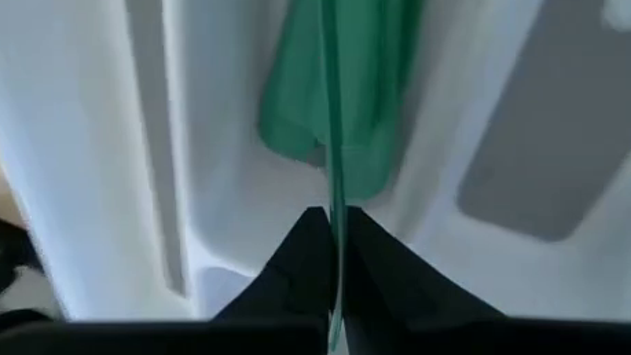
- What's the distance between the point at x=499, y=58 and the point at x=19, y=57? (in inches) Just the number.
= 5.1
- depth of the point at x=299, y=24
(in inches) Just the number.
= 4.6
- Depth-wise, the point at x=175, y=22 or the point at x=19, y=57: which comes first?
= point at x=175, y=22
- depth from camera for the point at x=428, y=90
(in inches) Just the number.
= 4.9
- The point at x=270, y=152 and the point at x=499, y=58: which is further from the camera?
= point at x=270, y=152
- camera to the point at x=314, y=252 distance pls
(in inches) Just the number.
= 3.1
